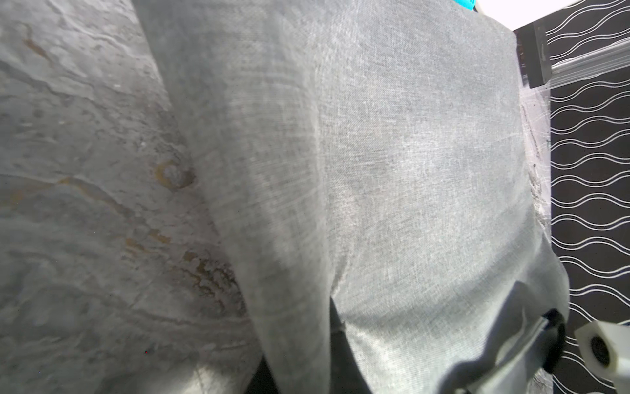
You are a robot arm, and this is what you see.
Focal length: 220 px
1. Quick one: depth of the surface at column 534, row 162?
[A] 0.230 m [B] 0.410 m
[B] 0.410 m
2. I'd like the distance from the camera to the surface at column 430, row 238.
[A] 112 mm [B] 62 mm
[A] 112 mm
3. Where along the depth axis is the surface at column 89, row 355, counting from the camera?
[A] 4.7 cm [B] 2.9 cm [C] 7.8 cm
[C] 7.8 cm
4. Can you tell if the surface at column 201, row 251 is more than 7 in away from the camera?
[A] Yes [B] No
[B] No
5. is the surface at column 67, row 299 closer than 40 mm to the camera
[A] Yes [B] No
[B] No
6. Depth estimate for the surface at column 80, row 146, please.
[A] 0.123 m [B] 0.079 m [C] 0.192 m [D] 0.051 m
[B] 0.079 m
